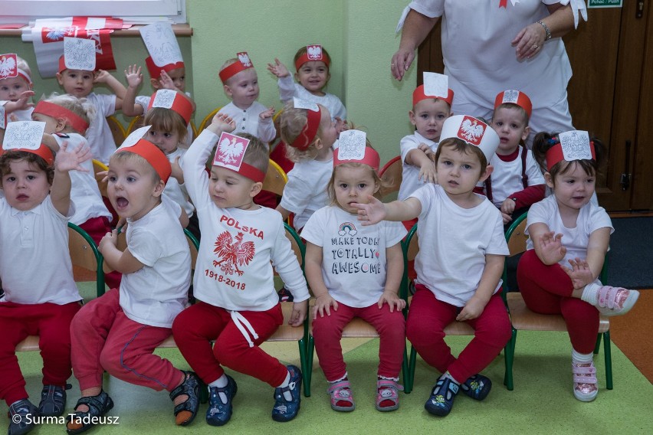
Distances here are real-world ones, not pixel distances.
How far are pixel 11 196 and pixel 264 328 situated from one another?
1.10 meters

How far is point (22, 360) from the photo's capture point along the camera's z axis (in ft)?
10.4

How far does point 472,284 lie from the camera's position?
282 centimetres

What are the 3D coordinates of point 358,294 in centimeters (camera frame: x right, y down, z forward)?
(12, 30, 283)

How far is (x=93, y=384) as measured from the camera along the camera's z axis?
8.85 ft

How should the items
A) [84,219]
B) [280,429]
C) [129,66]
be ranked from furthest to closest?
1. [129,66]
2. [84,219]
3. [280,429]

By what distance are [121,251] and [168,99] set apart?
1013mm

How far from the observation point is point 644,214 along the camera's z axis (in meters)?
4.85

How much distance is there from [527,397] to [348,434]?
76 cm

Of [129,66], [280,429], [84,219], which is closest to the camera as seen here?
[280,429]

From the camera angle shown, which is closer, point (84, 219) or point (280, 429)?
point (280, 429)

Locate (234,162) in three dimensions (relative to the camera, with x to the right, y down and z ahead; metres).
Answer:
(-0.34, -0.20, 2.67)

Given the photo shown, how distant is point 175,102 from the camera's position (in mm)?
3580

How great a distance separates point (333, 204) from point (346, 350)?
75cm

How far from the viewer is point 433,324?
2.74 m

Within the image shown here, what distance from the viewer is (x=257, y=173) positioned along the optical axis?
2734 millimetres

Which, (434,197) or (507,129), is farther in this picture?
(507,129)

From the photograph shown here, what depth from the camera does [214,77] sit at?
15.1 feet

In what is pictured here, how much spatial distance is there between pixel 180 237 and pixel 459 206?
1092 mm

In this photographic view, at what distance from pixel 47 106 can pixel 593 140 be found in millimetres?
2505

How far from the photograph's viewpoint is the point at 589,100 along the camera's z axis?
15.4 feet

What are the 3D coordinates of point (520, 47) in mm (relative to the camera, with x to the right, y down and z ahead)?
(864, -758, 3229)

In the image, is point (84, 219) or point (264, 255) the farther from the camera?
point (84, 219)
